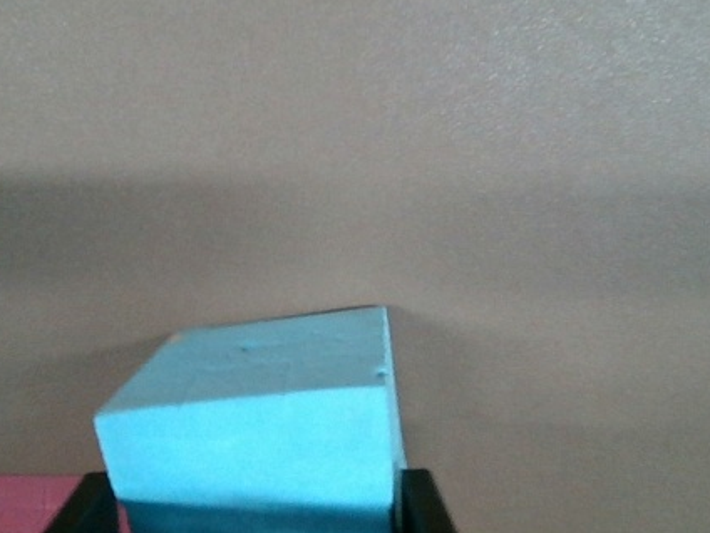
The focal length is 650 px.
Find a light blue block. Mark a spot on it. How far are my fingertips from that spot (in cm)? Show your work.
Where the fingertips would meet: at (259, 493), depth ≈ 16.4 cm
Light blue block: at (252, 443), depth ≈ 13.2 cm
Ahead = object depth - fingertip depth = 13.2 - 16.4 = -3.2 cm
Right of the fingertips ≈ 0.1 cm
Down from the fingertips ≈ -2.2 cm
Total distance = sqrt(ahead^2 + right^2 + down^2) = sqrt((-3.2)^2 + 0.1^2 + (-2.2)^2) = 3.9 cm
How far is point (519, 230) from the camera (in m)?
0.182
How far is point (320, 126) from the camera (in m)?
0.179
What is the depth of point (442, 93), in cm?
17.6
